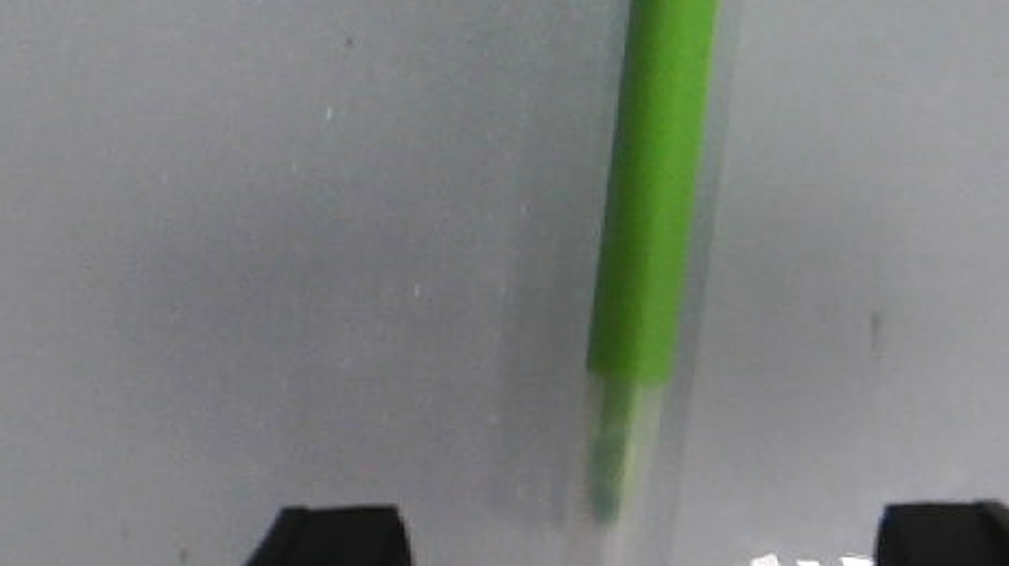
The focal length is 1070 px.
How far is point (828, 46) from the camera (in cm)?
20.8
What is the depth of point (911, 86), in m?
0.207
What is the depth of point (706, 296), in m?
0.209
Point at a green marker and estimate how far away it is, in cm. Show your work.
Position in the image: (660, 116)
Endpoints: (613, 164), (695, 174)
Span in the image = √((695 − 613)² + (174 − 164)²) = 83 px
True span ≈ 1.6 cm
Distance from the camera = focal length × true span ÷ span in the image = 1070 × 1.6 ÷ 83 = 20.6 cm
